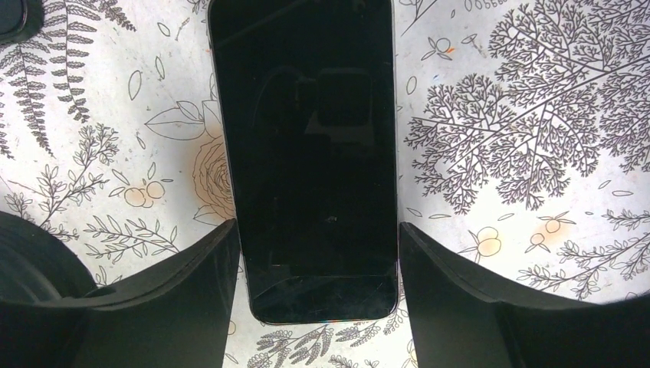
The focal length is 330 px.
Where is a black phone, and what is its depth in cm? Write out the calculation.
Position in the image: (303, 50)
Endpoints: (229, 162), (396, 158)
Apparent size = sqrt((396 - 229)^2 + (162 - 158)^2) = 167 px
Real size ≈ 6.9 cm
Distance from the camera = focal length * real size / apparent size = 330 * 6.9 / 167 = 13.6 cm
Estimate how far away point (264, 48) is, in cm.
12.6
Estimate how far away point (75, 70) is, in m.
0.137
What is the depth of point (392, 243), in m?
0.148
